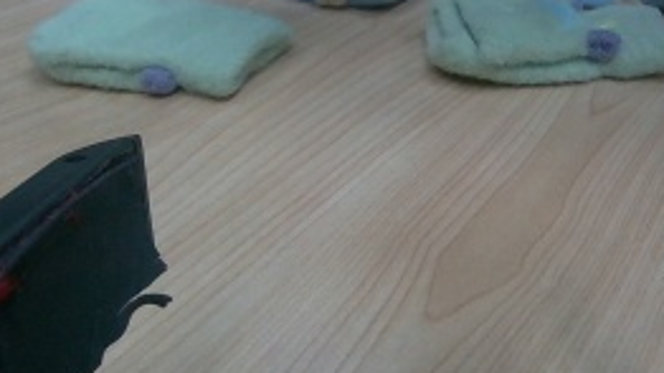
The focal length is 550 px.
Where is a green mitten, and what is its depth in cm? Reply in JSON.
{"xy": [130, 41], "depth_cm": 25.6}
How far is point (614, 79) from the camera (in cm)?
25.6
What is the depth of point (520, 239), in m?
0.18
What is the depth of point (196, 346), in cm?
14.7
